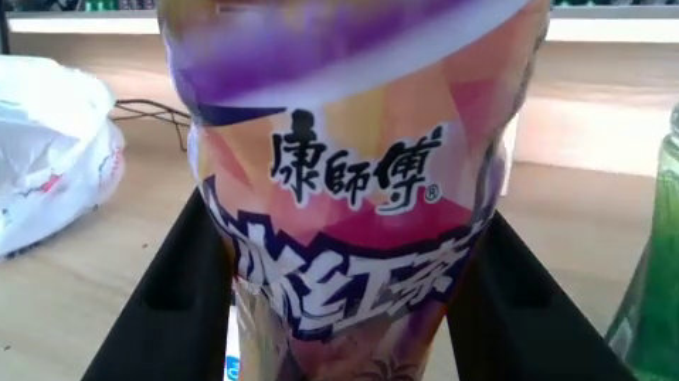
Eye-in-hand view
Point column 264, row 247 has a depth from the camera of 0.08 m.
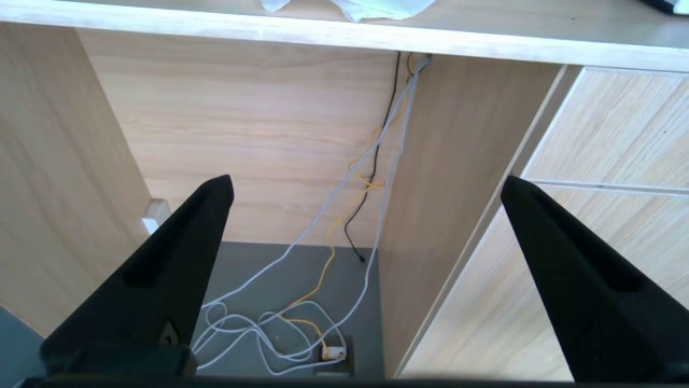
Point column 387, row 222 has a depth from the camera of 1.09 m.
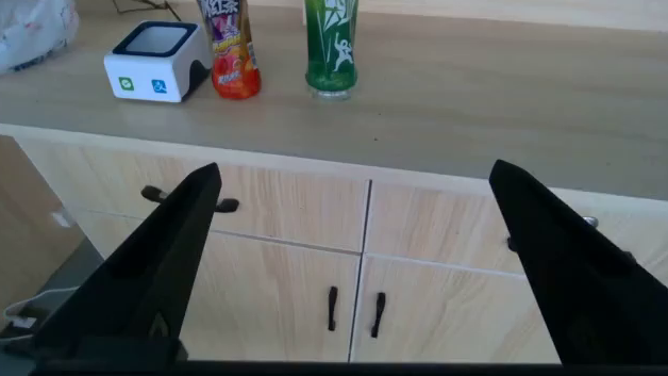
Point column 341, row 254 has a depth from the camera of 0.48 m.
